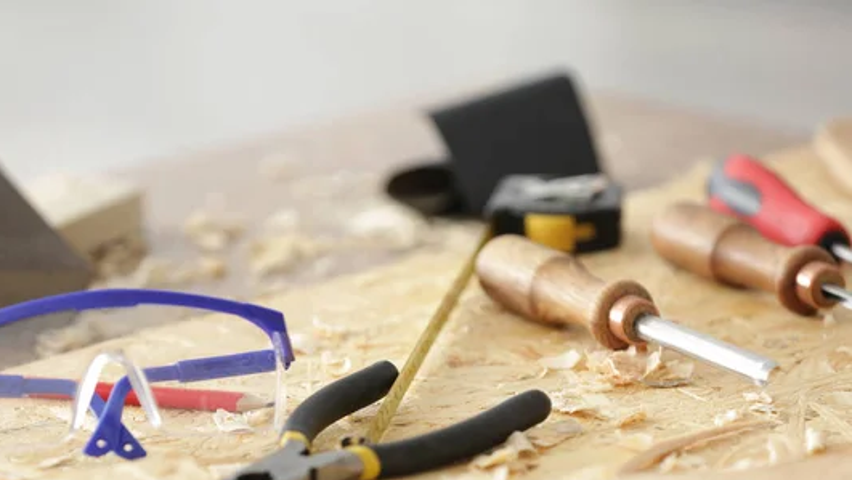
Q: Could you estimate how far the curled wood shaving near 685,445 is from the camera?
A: 774 mm
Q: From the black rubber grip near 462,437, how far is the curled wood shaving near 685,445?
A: 87 mm
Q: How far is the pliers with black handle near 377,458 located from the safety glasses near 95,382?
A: 121 mm
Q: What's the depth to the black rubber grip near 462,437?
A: 758 mm
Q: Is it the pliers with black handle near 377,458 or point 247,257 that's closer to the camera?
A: The pliers with black handle near 377,458
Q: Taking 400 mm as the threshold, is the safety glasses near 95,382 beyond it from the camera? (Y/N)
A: Y
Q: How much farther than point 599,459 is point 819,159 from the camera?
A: 371 mm
